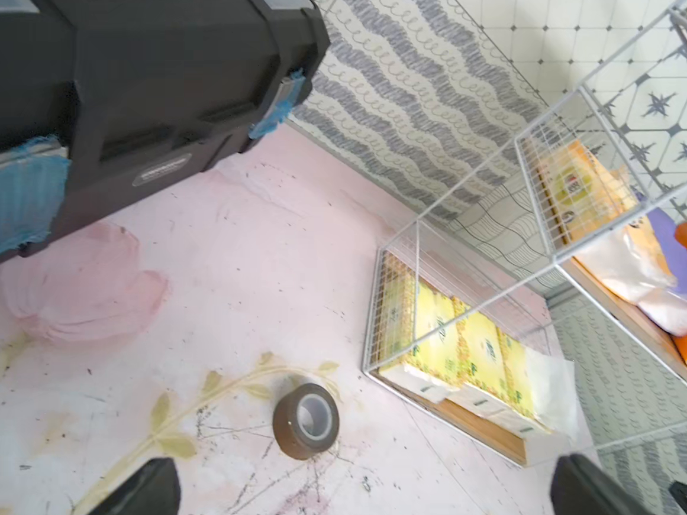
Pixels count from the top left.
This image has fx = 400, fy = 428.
Give me the range from the camera to point (679, 494). A rough figure will do. Don't use digits.
thirty-nine centimetres
Estimate how far from the lens point (544, 47) is. A rough figure will do. Don't use digits.
fifty-four centimetres
What's farther from the viewpoint: point (191, 6) or point (497, 356)?
point (497, 356)
Depth reading at point (631, 402)? A rough figure will do. Don't use digits.
seventy-eight centimetres
What's the z-distance of point (42, 462) from the camera? A rough figure will do. Don't use digits.
twenty-six centimetres
Between point (544, 47) and point (679, 494), how far is it? A rough figure will do. Don't use digits.
fifty-three centimetres
i need the depth for point (367, 440)
A rough figure will do. Don't use digits.
forty-two centimetres
